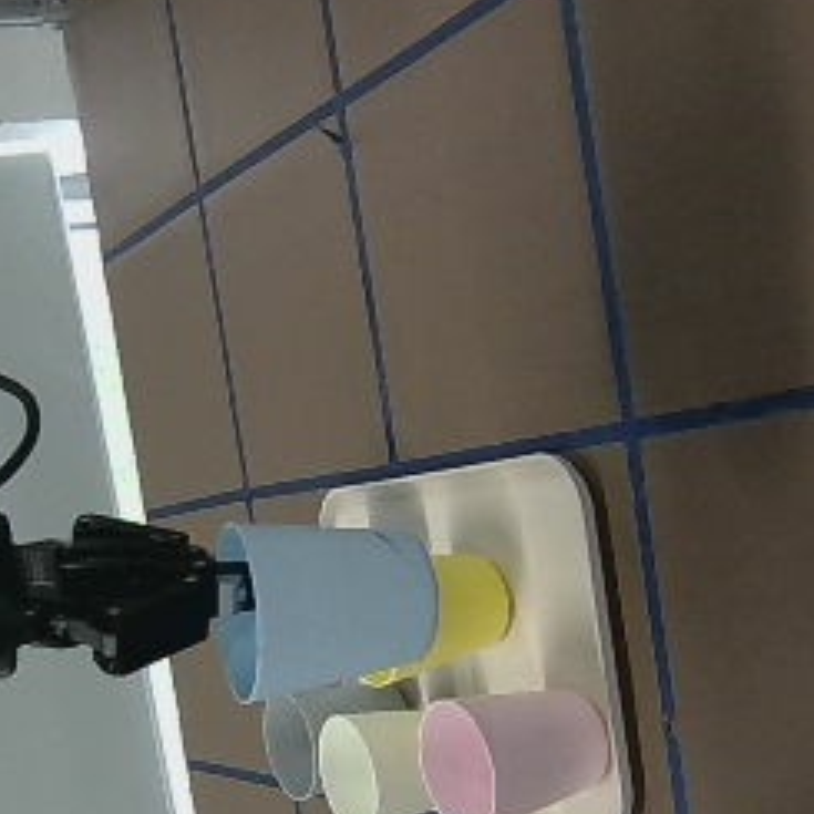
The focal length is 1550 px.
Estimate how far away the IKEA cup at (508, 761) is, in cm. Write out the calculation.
Physical size ≈ 10.0 cm
Opposite edges: (425, 773), (609, 748)
Size in pixels = √((609 − 425)² + (773 − 748)²) = 186 px
Depth = focal length × physical size / size in pixels = 1550 × 10.0 / 186 = 83.3 cm
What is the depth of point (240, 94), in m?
1.10
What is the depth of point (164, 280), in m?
1.29
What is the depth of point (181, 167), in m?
1.22
